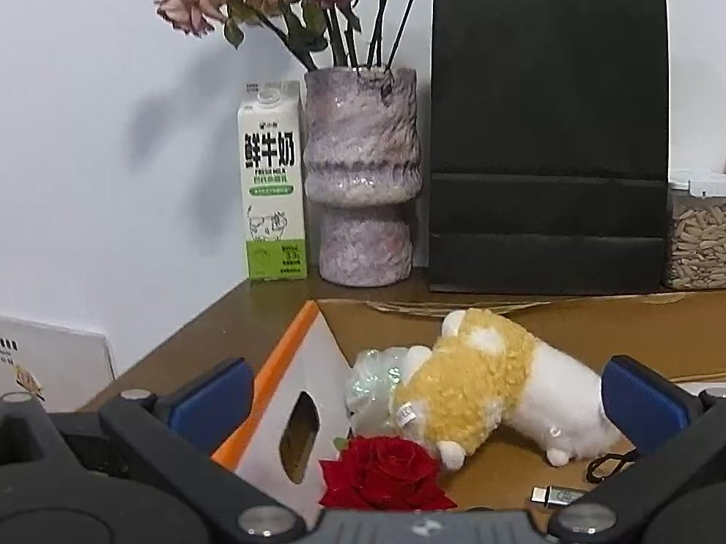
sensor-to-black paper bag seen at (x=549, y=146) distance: 22 inches
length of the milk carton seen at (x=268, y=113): 9 inches
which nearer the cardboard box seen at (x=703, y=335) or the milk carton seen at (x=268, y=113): the cardboard box
